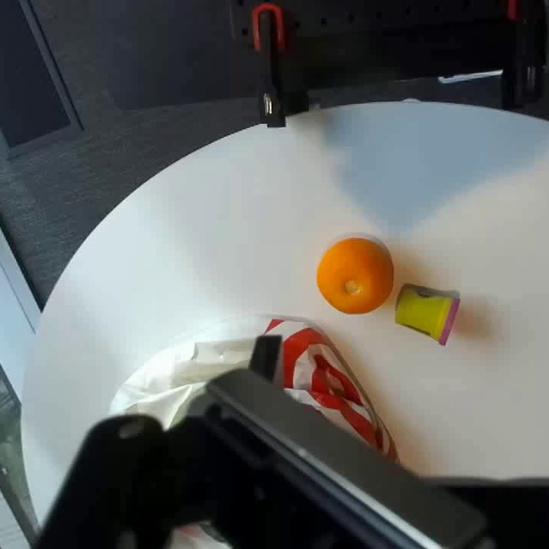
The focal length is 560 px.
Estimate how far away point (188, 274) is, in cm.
63.0
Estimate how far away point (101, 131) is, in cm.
156.2
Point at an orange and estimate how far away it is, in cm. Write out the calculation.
Position in the image: (355, 269)
Edges: (316, 276), (393, 276)
Size in pixels = 393 - 316 = 77 px
True size ~ 7.5 cm
Depth = focal length * true size / size in pixels = 560 * 7.5 / 77 = 54.5 cm
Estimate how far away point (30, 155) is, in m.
1.632
